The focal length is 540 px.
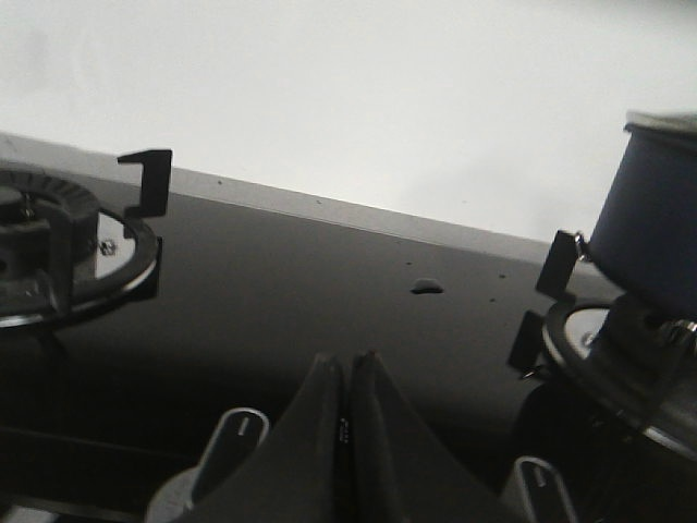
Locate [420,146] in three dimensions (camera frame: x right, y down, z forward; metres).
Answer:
(0.075, -0.098, 0.562)

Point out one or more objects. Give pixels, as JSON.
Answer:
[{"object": "water drop", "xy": [425, 286]}]

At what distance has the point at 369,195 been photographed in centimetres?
58.1

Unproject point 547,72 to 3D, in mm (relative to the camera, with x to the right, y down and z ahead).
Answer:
(196, -166, 536)

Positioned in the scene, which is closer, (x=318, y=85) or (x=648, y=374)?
(x=648, y=374)

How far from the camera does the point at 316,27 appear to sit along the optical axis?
516 millimetres

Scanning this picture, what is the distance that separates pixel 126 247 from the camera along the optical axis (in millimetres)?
358

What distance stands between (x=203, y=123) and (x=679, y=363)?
1.494ft

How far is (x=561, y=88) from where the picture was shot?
0.54 meters

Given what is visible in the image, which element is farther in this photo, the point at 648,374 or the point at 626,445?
the point at 648,374

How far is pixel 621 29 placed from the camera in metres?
0.52

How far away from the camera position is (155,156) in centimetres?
37.4

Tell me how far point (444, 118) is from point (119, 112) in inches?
12.98

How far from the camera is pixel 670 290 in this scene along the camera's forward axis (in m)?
0.28

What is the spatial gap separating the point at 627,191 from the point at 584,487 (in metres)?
0.16

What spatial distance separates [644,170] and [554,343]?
0.396 feet

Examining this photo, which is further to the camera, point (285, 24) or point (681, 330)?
point (285, 24)

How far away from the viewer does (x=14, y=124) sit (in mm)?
549
